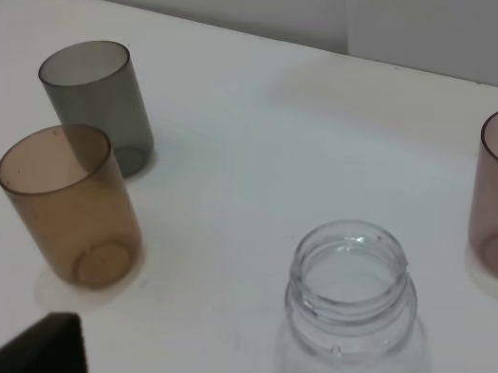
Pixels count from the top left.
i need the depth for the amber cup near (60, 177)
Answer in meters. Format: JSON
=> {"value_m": 0.396}
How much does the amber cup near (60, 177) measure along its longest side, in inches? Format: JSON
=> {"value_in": 4.4}
